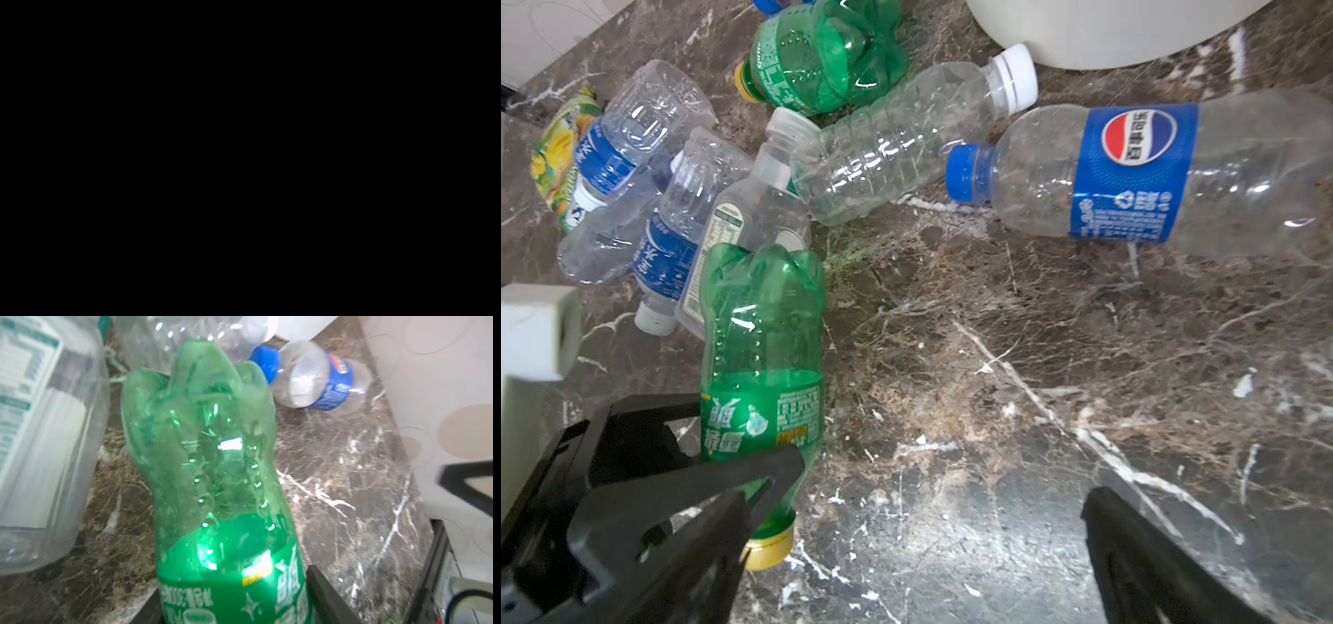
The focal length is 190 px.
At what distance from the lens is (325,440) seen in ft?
0.862

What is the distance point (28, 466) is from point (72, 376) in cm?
3.7

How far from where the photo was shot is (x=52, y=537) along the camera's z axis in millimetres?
68

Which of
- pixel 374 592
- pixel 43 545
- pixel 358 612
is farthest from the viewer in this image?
pixel 374 592

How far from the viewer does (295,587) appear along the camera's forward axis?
0.062 metres

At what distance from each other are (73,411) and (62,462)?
0.79 inches

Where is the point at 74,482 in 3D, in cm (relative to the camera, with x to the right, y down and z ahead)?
(-6.9, 0.5, 7.4)

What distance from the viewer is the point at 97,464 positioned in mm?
121

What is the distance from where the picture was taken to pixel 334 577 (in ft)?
0.730

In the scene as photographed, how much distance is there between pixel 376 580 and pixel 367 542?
0.051m

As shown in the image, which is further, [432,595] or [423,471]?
[423,471]

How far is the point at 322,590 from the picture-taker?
0.215ft

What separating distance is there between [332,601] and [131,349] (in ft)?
0.538

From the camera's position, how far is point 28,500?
0.062 metres

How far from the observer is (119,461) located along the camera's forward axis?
0.418ft

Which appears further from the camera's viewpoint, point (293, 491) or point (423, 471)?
point (423, 471)

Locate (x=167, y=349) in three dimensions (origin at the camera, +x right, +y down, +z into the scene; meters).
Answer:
(-0.047, -0.068, 0.111)

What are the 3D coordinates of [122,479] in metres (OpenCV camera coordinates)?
(-0.085, 0.007, 0.127)

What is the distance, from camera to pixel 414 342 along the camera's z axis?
0.415 m

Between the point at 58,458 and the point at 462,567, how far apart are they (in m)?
0.766

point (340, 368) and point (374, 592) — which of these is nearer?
point (340, 368)

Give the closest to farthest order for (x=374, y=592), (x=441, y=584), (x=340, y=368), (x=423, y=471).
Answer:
(x=340, y=368) < (x=374, y=592) < (x=441, y=584) < (x=423, y=471)

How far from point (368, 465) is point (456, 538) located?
37.9 cm
